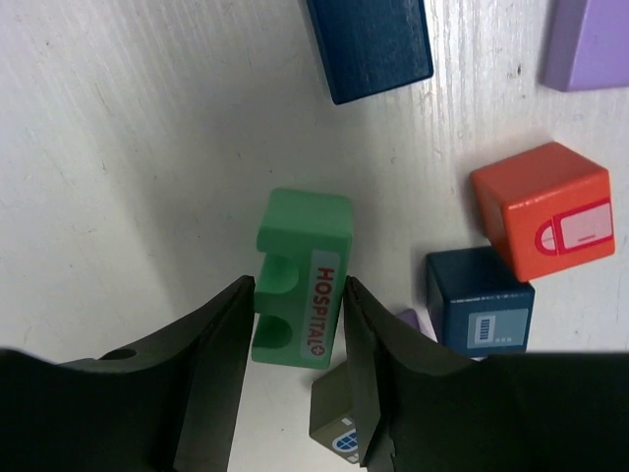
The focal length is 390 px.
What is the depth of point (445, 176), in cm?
13.7
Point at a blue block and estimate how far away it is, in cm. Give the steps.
Pixel: (374, 43)
Opposite edges: (321, 53), (426, 26)
Size in the image = √((426 - 321)² + (53 - 26)²) = 108 px
Real size ≈ 2.9 cm
Depth = focal length × real size / size in the image = 390 × 2.9 / 108 = 10.5 cm
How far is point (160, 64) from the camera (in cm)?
12.2
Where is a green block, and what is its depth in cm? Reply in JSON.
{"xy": [307, 228], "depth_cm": 12.1}
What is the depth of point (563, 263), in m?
0.12
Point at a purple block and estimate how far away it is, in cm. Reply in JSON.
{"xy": [588, 53], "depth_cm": 10.4}
